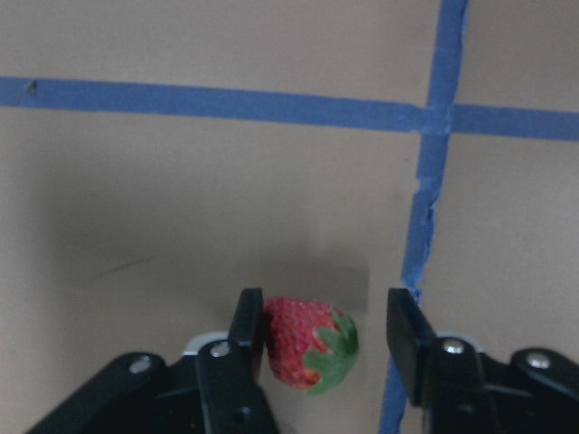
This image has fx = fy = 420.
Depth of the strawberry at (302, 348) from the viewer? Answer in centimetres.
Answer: 13.3 cm
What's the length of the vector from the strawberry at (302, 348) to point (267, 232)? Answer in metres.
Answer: 0.043 m
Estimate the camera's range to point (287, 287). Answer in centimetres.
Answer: 15.9 cm
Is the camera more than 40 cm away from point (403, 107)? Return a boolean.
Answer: false
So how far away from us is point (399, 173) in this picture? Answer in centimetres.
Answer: 14.9 cm
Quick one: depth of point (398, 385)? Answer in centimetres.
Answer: 17.0 cm
